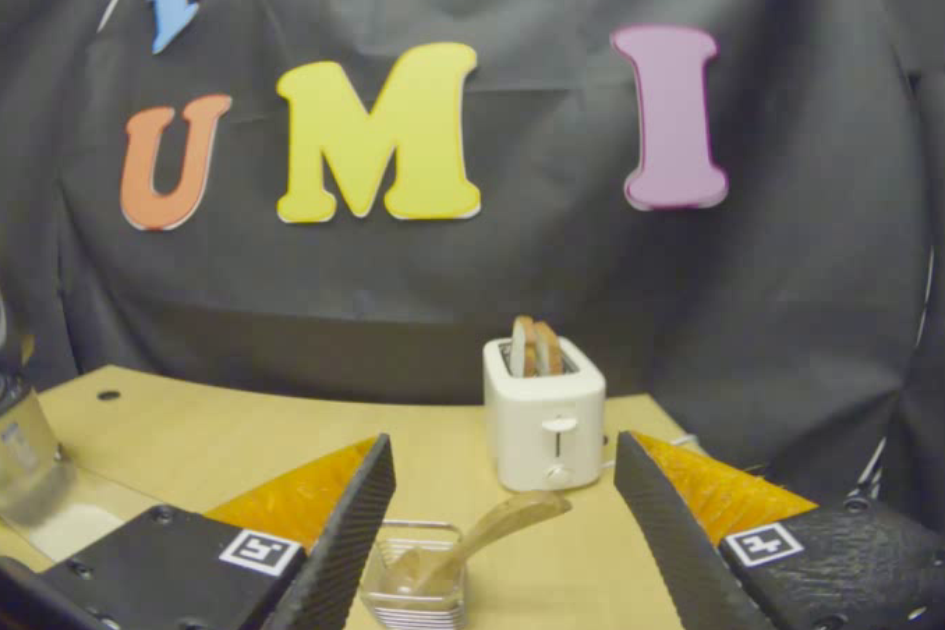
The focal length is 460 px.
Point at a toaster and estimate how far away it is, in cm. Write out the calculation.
Pixel: (544, 414)
Edges: (486, 415), (602, 413)
Span in the image = √((602 - 486)² + (415 - 413)²) = 116 px
True span ≈ 12.5 cm
Depth = focal length × true span / span in the image = 460 × 12.5 / 116 = 49.6 cm
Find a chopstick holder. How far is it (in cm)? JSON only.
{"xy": [417, 580], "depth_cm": 24.0}
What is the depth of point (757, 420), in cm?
64.5
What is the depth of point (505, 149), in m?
0.664
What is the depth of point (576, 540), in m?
0.380
